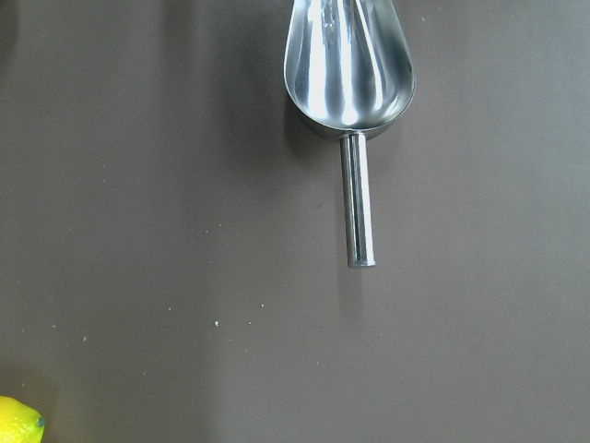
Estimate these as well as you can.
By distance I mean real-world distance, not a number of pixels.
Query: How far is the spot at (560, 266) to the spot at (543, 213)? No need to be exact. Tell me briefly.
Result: Just about 2 in.
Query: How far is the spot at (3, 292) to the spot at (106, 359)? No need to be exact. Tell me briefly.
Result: Just about 4 in.
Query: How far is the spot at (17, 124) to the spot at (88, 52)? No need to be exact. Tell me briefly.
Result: Just about 3 in.
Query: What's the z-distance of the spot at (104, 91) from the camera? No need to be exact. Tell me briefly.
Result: Approximately 13 in.
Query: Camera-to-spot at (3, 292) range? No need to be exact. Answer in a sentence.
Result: I'd say 12 in.
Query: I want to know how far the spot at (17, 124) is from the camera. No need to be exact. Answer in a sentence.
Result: That's 13 in.
